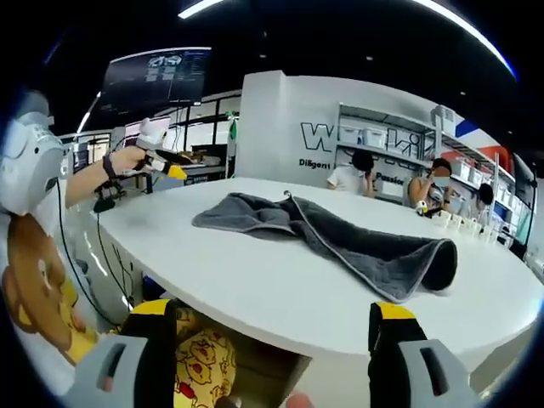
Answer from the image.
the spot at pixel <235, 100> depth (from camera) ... 133 inches
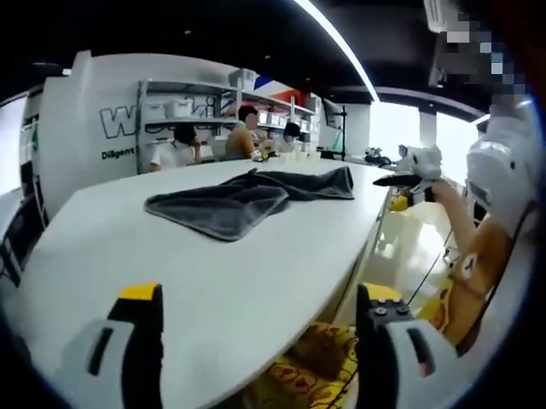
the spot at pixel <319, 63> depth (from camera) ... 144 inches
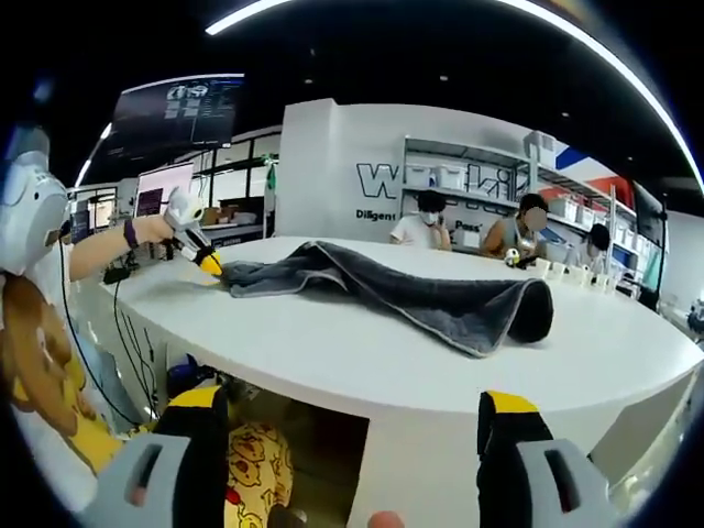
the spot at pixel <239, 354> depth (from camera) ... 10 inches
